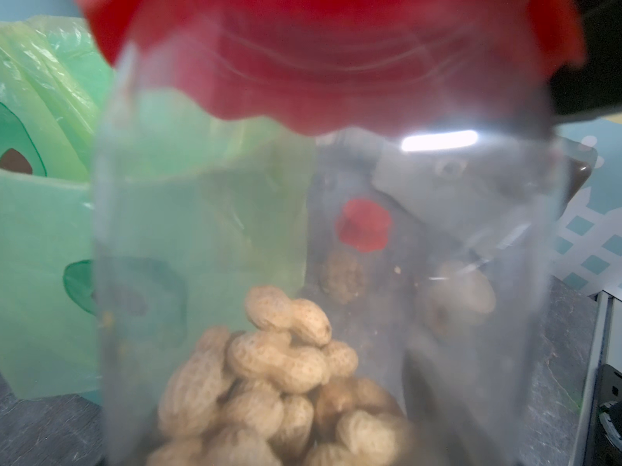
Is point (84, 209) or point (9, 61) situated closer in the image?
point (84, 209)

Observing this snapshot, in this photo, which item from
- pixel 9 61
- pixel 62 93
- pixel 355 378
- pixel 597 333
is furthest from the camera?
pixel 597 333

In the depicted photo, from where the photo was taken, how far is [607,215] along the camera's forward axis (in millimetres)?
504

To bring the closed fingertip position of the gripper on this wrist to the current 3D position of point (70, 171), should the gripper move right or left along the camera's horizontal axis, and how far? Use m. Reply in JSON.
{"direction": "left", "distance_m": 0.181}

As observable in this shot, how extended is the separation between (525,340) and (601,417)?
9.9cm

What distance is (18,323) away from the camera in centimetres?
10.2

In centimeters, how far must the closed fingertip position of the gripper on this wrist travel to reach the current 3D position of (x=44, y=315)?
10.4

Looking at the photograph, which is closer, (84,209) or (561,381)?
(84,209)

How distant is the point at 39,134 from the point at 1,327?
0.13m

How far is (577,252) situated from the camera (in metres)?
0.55

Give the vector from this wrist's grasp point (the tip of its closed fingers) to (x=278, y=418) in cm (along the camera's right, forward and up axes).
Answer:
(-0.6, -2.8, 0.3)

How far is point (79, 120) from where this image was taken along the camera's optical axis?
19.3cm

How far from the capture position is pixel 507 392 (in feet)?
1.11

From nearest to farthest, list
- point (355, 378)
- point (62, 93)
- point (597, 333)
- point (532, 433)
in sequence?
point (355, 378) → point (62, 93) → point (532, 433) → point (597, 333)

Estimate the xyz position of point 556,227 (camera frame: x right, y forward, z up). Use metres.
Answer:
(0.513, 0.559, 0.011)

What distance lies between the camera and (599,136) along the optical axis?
0.48 metres

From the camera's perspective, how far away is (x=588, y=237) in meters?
0.53

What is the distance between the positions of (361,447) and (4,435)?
334 mm

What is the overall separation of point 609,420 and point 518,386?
0.10 metres

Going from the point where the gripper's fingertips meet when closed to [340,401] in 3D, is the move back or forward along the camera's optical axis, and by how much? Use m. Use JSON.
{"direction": "back", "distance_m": 0.022}

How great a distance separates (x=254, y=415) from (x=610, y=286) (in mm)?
758

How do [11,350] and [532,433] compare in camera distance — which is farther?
[532,433]

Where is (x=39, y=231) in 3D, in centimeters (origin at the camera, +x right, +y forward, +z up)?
(-8.5, 7.9, 0.0)

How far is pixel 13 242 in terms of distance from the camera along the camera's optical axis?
81 mm

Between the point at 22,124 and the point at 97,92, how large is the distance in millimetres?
71

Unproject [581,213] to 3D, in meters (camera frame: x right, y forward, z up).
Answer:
(0.534, 0.527, 0.037)

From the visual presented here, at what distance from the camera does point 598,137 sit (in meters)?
0.48
